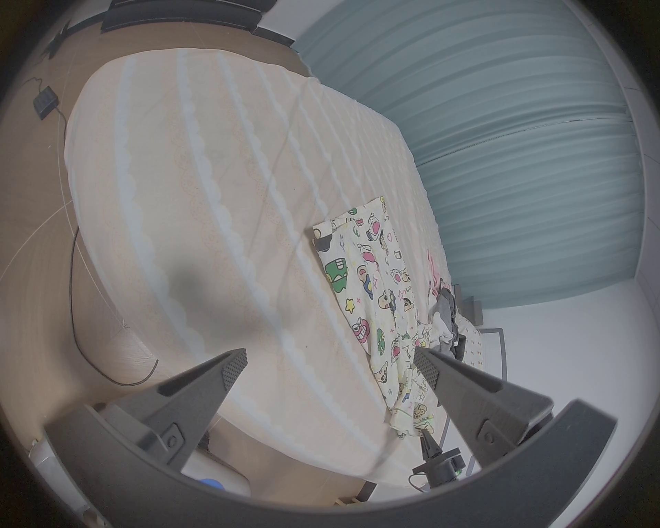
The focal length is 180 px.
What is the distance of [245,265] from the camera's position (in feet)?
0.549

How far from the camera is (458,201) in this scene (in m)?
1.225

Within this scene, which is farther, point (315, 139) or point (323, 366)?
point (315, 139)

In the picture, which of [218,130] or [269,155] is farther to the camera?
[269,155]

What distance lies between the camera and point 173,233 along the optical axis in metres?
0.121

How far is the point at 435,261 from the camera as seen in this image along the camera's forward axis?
2.841 feet

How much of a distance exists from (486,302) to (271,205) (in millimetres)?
2344

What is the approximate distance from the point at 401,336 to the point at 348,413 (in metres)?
0.229

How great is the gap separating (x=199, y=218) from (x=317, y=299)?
0.537 ft

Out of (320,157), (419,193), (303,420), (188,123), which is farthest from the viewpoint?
(419,193)

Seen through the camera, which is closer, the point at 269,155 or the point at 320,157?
the point at 269,155

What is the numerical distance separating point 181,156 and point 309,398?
305mm

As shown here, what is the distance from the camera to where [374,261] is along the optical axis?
1.107ft

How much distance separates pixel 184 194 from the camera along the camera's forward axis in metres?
0.130

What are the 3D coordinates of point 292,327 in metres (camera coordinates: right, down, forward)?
(-0.041, 0.072, 0.195)

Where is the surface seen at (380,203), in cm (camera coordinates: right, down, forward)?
(12.0, -14.0, 39.6)

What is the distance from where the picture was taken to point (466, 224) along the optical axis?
1.282 metres

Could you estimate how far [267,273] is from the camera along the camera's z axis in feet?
0.606

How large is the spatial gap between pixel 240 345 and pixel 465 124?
1.692 metres

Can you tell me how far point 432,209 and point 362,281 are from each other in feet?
4.801

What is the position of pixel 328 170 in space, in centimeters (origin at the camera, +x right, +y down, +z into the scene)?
(0.0, -17.0, 30.4)

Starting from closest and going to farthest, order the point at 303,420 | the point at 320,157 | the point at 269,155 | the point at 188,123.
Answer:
the point at 188,123 < the point at 303,420 < the point at 269,155 < the point at 320,157

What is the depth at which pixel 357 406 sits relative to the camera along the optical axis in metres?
0.249
